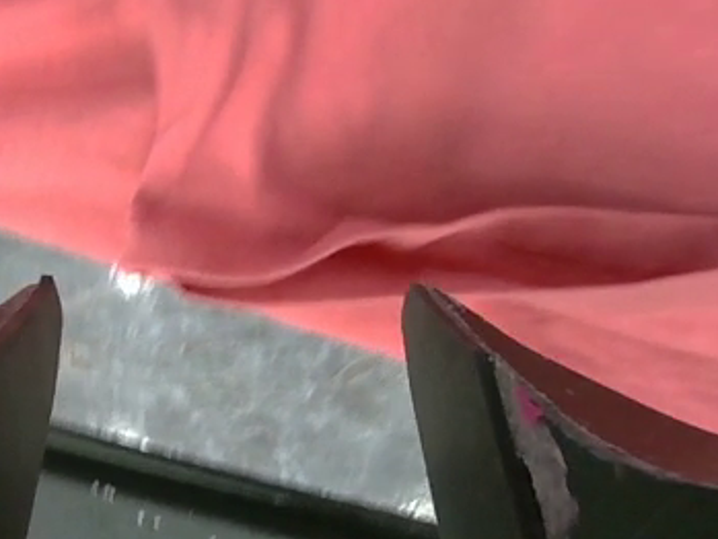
Prompt: How far is it from the fingertips to the cloth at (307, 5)? (in cm) Round it. Return JSON.
Response: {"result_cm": 10}

